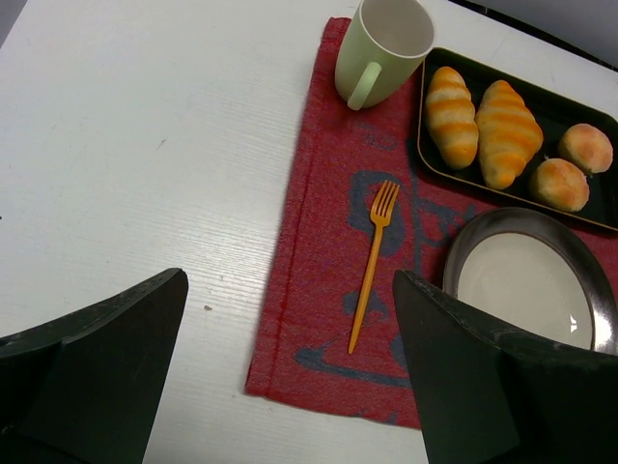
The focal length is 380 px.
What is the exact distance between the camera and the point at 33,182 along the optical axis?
0.330 m

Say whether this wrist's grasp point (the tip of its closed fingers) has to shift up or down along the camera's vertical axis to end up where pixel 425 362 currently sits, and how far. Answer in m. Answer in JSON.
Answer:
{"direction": "down", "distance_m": 0.021}

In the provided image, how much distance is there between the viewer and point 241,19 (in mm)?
434

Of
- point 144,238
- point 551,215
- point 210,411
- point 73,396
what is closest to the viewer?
point 73,396

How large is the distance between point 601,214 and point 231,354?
1.623 feet

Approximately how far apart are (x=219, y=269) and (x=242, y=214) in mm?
58

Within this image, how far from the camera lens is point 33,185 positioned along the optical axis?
12.98 inches

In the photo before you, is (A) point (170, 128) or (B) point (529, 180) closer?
(A) point (170, 128)

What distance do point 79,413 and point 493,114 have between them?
18.75 inches

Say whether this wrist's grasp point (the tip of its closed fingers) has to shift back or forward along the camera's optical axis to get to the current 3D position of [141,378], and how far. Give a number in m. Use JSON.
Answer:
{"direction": "back", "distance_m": 0.039}

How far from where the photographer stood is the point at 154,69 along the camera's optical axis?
38.9 cm

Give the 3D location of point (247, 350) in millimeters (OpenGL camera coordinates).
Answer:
(-48, -102, -335)

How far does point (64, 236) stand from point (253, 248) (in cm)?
16.4

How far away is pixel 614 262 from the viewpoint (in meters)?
0.469

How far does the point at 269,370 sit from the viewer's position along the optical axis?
12.90 inches

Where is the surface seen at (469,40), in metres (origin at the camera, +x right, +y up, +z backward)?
(0.235, 0.273, -0.524)

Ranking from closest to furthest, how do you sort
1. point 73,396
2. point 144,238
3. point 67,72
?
point 73,396 → point 144,238 → point 67,72

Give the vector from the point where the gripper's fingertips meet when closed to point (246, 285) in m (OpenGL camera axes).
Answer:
(-0.045, -0.029, -0.202)

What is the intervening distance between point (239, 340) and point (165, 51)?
0.307 metres

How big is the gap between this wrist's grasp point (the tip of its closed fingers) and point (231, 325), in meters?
0.207

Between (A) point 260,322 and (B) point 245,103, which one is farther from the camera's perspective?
(B) point 245,103

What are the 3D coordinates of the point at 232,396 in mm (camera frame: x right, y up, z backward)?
(-59, -137, -322)

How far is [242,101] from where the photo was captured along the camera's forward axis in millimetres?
404

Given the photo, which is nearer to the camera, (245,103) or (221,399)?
(221,399)

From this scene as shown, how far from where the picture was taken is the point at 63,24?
378 millimetres

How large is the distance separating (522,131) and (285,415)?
39.1 cm

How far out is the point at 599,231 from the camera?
0.474 m
